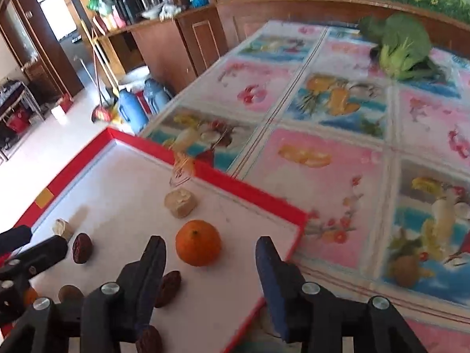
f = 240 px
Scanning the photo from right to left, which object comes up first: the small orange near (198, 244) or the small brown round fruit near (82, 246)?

The small orange.

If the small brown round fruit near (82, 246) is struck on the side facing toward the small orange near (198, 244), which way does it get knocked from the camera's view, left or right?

Left.

